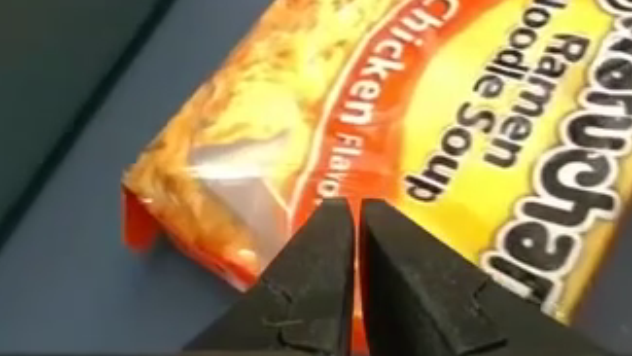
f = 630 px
If I'm looking through this camera, how far away is the spot at pixel (x=461, y=107)? Round it. Tell me briefly. -> From where the picture was taken, the spot at pixel (x=461, y=107) is about 14 cm away.
If I'm looking through this camera, how far away is the spot at pixel (x=424, y=296)? Round it. Tell me briefly. -> From where the picture was taken, the spot at pixel (x=424, y=296) is about 7 cm away.
If I'm looking through this camera, how far away is the spot at pixel (x=74, y=146)? Round it. Tell me briefly. -> From where the picture was taken, the spot at pixel (x=74, y=146) is about 20 cm away.
